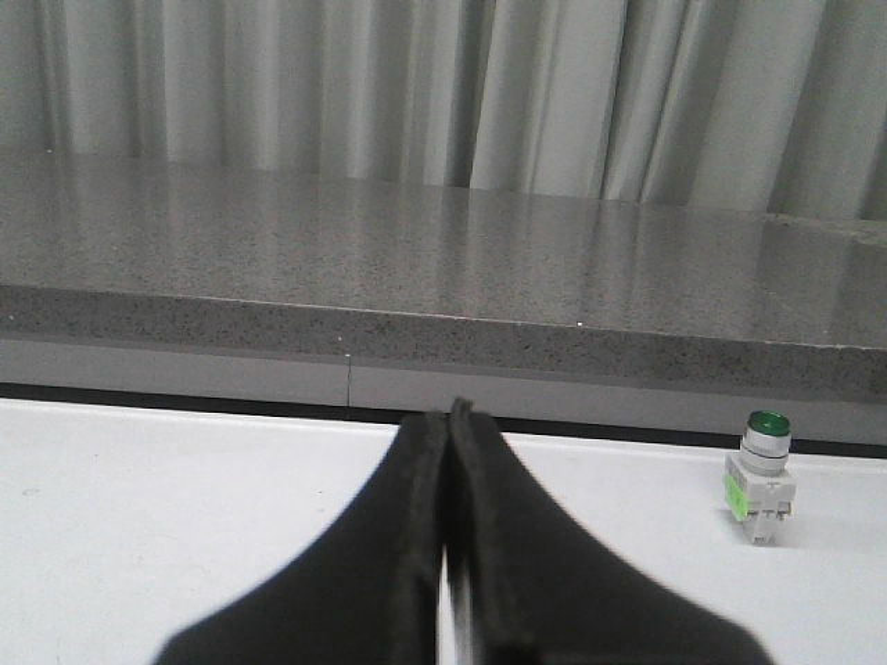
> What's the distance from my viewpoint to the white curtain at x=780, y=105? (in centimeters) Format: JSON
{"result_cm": 108.7}
